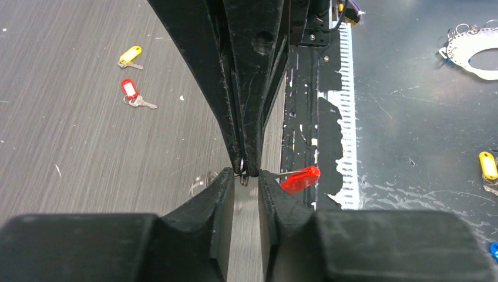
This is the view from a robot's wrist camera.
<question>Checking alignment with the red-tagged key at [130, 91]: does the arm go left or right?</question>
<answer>left</answer>
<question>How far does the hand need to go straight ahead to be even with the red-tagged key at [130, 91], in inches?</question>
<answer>11.6</answer>
